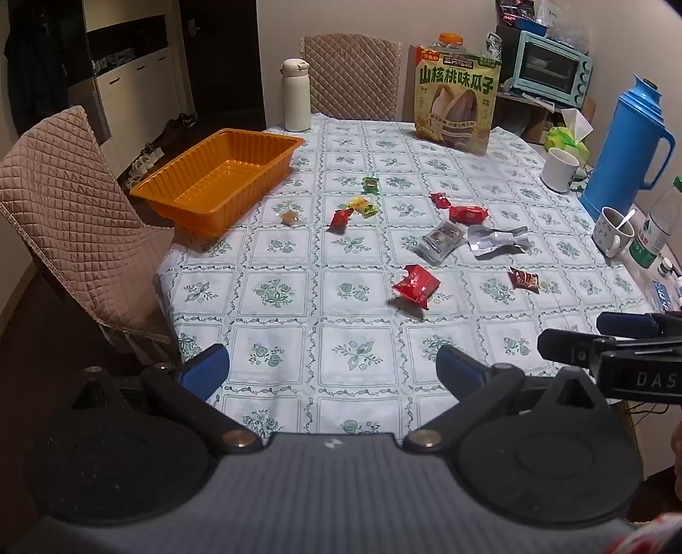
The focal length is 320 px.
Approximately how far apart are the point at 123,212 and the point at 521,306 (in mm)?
1116

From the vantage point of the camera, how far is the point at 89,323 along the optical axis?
3.936ft

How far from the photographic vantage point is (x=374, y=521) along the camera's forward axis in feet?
0.125

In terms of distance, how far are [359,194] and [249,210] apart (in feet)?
0.635

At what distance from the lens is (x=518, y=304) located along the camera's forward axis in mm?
380

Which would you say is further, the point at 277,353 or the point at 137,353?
the point at 137,353

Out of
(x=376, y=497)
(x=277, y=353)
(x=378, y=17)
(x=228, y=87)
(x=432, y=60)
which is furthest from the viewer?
(x=228, y=87)

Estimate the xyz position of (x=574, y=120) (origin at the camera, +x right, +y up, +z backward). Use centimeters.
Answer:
(68.6, 42.4, -63.2)

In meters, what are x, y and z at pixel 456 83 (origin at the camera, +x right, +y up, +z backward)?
(0.273, 0.411, -0.578)

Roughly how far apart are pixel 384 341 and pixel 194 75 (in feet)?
11.175

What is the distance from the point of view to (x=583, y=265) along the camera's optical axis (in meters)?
0.432

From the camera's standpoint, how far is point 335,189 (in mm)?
555

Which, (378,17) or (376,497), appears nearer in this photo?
(376,497)

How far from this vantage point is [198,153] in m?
0.569

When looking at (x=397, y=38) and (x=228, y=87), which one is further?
(x=228, y=87)

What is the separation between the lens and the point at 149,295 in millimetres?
794

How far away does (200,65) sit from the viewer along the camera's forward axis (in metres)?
2.523

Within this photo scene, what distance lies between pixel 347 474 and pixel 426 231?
18.26 inches

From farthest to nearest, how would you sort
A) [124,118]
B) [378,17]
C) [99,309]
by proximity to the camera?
[124,118]
[378,17]
[99,309]

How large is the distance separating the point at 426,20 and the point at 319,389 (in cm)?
160.4

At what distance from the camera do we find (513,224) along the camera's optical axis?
0.501m

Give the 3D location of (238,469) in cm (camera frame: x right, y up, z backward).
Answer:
(-1.8, -3.7, -4.9)

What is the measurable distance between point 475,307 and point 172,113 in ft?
10.475
